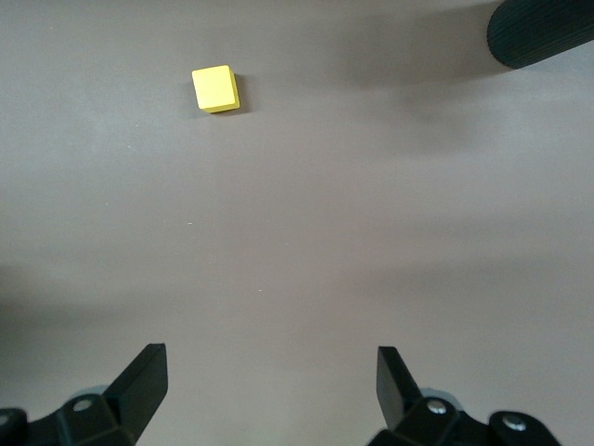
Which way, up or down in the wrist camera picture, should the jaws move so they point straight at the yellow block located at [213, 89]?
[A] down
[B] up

[B]

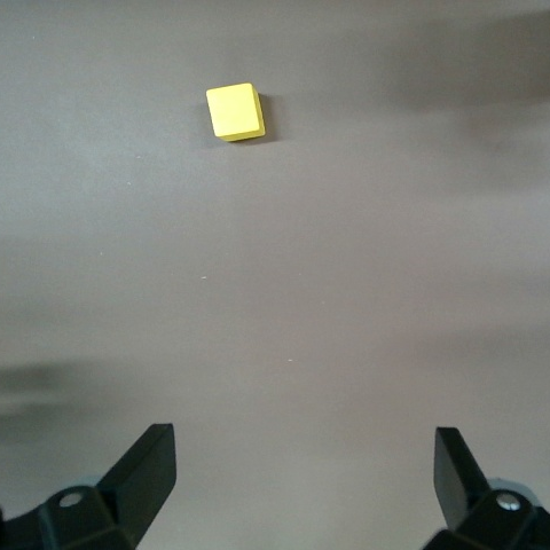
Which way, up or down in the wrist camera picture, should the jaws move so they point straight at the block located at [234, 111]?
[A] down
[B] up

[B]

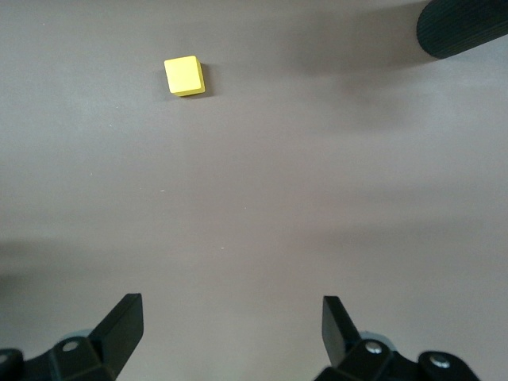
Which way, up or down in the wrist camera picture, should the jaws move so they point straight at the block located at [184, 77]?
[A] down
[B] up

[B]

